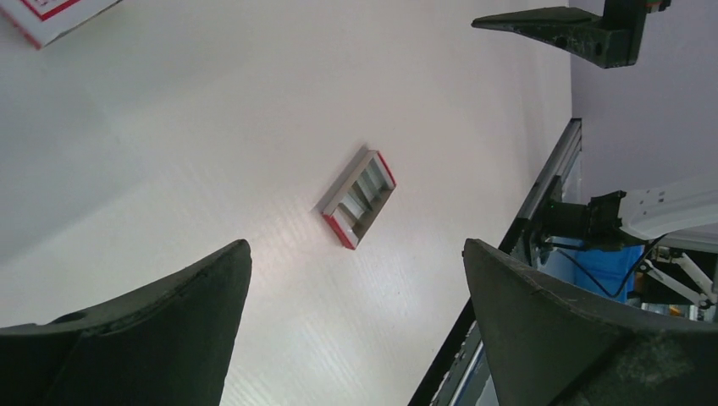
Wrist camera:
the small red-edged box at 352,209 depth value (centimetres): 27.3
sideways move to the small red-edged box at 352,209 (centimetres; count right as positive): -0.4
